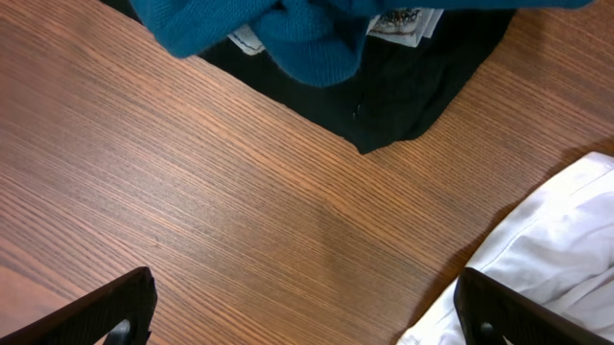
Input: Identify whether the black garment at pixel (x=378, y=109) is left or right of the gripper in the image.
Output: right
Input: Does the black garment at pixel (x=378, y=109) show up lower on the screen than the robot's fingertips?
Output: no
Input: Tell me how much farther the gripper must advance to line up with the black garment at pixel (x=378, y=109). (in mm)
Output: 93 millimeters
